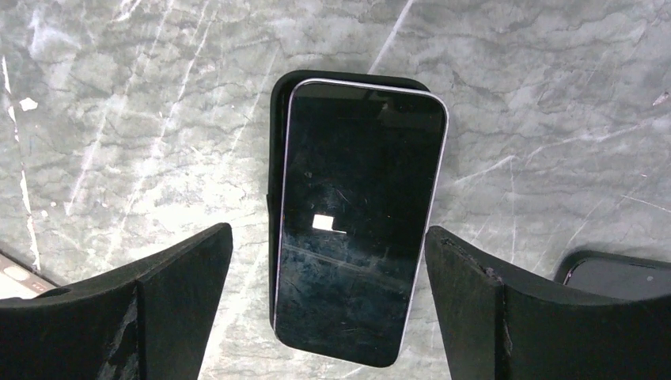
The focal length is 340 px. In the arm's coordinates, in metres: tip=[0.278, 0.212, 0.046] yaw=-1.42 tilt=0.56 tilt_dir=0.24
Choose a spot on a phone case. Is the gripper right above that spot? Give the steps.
Phone case: pixel (292, 78)
Spot straight below the gripper: (332, 216)
Gap right in the picture ≈ -0.019 m
Gap up in the picture ≈ 0.063 m
Picture right, in the arm's axes = (cos(yaw), sin(yaw)) = (cos(-1.42), sin(-1.42)) = (0.150, -0.989)
Picture up, in the arm's axes = (-sin(yaw), cos(yaw)) = (0.989, 0.150)
Move = gap right × picture right + gap up × picture up = -0.019 × (0.150, -0.989) + 0.063 × (0.989, 0.150) = (0.059, 0.028) m
Target = tip + move = (0.278, 0.212) + (0.059, 0.028) = (0.337, 0.240) m
Distance to move = √(0.059² + 0.028²) = 0.065 m
Lined up (within 0.02 m)? 0.065 ≥ 0.02, so no
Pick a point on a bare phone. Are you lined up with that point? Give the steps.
Bare phone: pixel (24, 285)
Spot straight below the gripper: (332, 216)
Gap right in the picture ≈ -0.178 m
Gap up in the picture ≈ -0.049 m
Picture right, in the arm's axes = (cos(yaw), sin(yaw)) = (cos(-1.42), sin(-1.42)) = (0.150, -0.989)
Picture up, in the arm's axes = (-sin(yaw), cos(yaw)) = (0.989, 0.150)
Move = gap right × picture right + gap up × picture up = -0.178 × (0.150, -0.989) + (-0.049) × (0.989, 0.150) = (-0.075, 0.169) m
Target = tip + move = (0.278, 0.212) + (-0.075, 0.169) = (0.203, 0.381) m
Distance to move = √((-0.075)² + 0.169²) = 0.185 m
Lined up (within 0.02 m)? 0.185 ≥ 0.02, so no
